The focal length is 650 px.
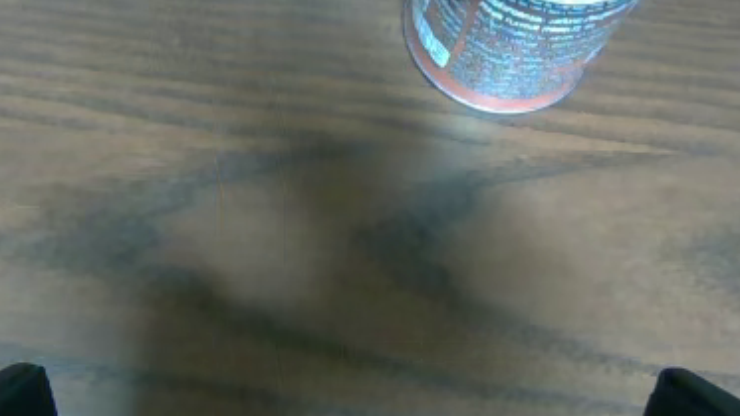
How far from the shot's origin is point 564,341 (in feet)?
0.671

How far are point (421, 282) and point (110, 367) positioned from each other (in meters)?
0.096

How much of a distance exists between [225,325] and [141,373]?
0.027 meters

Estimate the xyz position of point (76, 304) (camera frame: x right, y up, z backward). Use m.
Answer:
(-0.088, -0.029, -0.191)

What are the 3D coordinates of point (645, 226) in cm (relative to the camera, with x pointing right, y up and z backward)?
(9.2, -0.6, -21.9)

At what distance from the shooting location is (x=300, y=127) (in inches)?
8.50

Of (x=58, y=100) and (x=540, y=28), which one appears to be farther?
(x=58, y=100)

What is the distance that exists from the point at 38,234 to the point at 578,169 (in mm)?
177

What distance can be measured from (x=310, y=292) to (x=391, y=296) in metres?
0.025

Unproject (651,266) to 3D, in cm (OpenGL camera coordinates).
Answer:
(9.2, -1.9, -21.5)

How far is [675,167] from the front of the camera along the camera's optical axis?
0.746 ft

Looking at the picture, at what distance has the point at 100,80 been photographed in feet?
0.698

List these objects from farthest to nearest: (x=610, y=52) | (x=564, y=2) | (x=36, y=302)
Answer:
(x=610, y=52) → (x=36, y=302) → (x=564, y=2)

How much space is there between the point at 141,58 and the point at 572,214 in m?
0.156

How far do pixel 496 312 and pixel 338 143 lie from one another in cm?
7.5

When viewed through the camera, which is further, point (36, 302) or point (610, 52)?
point (610, 52)

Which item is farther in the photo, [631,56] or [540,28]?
[631,56]

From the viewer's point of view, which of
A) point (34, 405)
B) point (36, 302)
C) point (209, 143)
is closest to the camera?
point (34, 405)

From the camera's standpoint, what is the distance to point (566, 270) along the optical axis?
0.212m

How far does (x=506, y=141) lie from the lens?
0.223 meters

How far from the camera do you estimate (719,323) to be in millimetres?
212

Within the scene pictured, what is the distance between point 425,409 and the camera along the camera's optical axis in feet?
0.636

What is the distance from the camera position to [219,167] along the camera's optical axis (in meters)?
0.209
